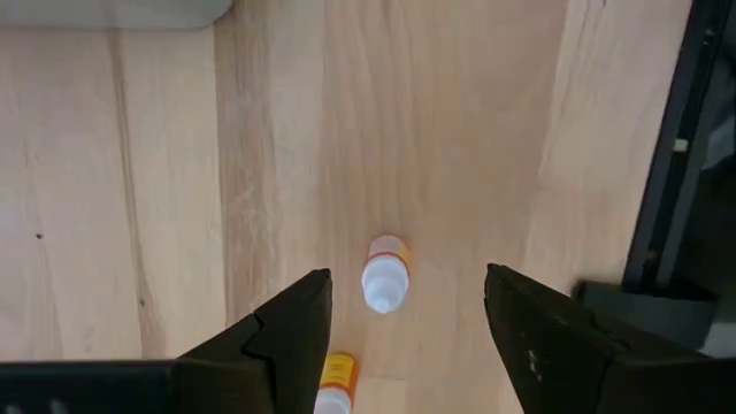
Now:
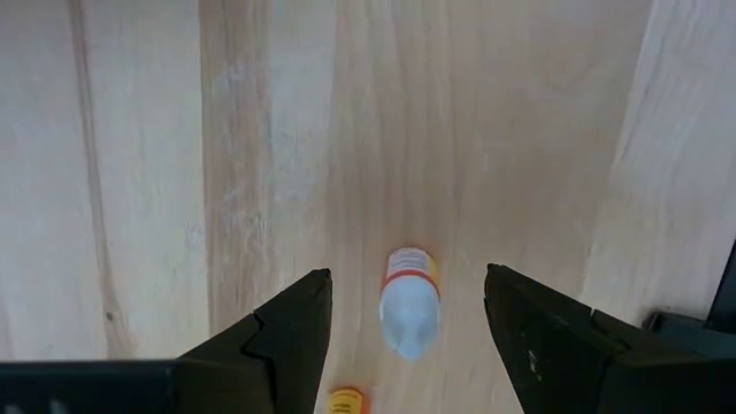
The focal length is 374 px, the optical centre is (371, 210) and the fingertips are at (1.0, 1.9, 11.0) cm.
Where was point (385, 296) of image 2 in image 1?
[366, 272]
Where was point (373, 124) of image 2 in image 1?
[354, 138]
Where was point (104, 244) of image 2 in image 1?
[137, 242]
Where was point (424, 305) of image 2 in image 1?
[395, 276]
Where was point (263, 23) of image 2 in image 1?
[266, 63]
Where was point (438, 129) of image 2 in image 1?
[406, 140]
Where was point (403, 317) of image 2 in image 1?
[379, 286]
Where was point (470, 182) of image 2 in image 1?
[432, 181]
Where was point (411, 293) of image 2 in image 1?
[386, 269]
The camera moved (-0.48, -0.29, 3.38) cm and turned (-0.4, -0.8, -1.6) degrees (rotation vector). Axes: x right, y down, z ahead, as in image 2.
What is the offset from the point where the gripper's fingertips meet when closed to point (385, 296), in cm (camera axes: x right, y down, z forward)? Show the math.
Same point in image 1: (366, 272)
Lens distortion: small
With the camera's turn undone = (366, 272) rotated by (0.4, 0.8, 1.6) degrees = (370, 269)
Disparity in y = 269 - 296 = -27 px
Pixels from centre = 269 - 210 = 59 px
Depth = (focal length * move down - pixels from centre * move ahead) / disparity = (374 * (-0.29) - 59 * 3.38) / (-27) = (-108.46 - 199.42) / (-27) = -307.88 / (-27) = 11.4 cm
Right of the camera = (x - centre x) * depth / focal length = (385 - 371) * 11.4 / 374 = 0.4 cm
Down from the camera = (y - centre y) * depth / focal length = (296 - 210) * 11.4 / 374 = 2.6 cm
Offset = (right, down, depth) - fingertips = (0.4, 2.6, 11.4) - (1.0, 1.9, 11.0) = (-0.6, 0.7, 0.4) cm
Is that point where the fingertips would close? yes
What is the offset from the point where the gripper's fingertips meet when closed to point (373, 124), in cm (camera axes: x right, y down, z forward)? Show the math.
Same point in image 1: (354, 138)
Lens distortion: small
With the camera's turn undone = (354, 138) rotated by (0.4, 0.8, 1.6) degrees = (361, 135)
Disparity in x = 361 - 373 = -12 px
Pixels from centre = 361 - 371 = -10 px
Depth = (focal length * move right - pixels from centre * move ahead) / disparity = (374 * (-0.48) - (-10) * 3.38) / (-12) = (-179.52 - (-33.8)) / (-12) = -145.72 / (-12) = 12.1 cm
Right of the camera = (x - centre x) * depth / focal length = (373 - 371) * 12.1 / 374 = 0.1 cm
Down from the camera = (y - centre y) * depth / focal length = (124 - 210) * 12.1 / 374 = -2.8 cm
Offset = (right, down, depth) - fingertips = (0.1, -2.8, 12.1) - (1.0, 1.9, 11.0) = (-0.9, -4.7, 1.1) cm
Is that point where the fingertips would close? no
